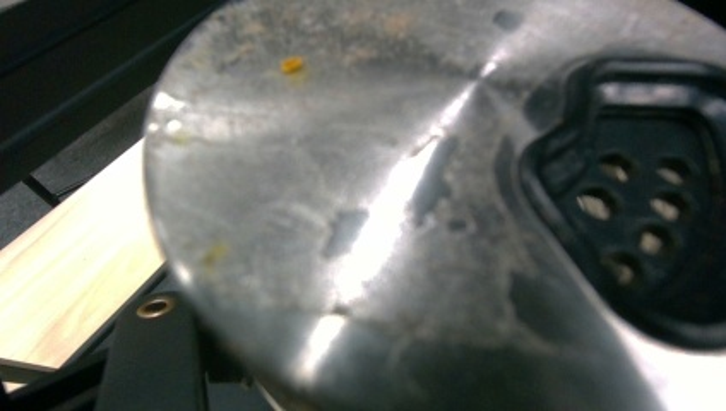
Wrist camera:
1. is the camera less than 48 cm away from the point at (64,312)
yes
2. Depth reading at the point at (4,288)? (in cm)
32.4 cm
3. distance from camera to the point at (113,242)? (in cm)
34.9 cm
